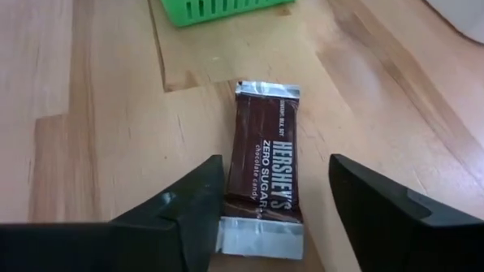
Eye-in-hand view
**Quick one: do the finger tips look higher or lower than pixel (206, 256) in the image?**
higher

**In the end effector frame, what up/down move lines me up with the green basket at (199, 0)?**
3 in up

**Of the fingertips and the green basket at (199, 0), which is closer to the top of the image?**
the green basket at (199, 0)

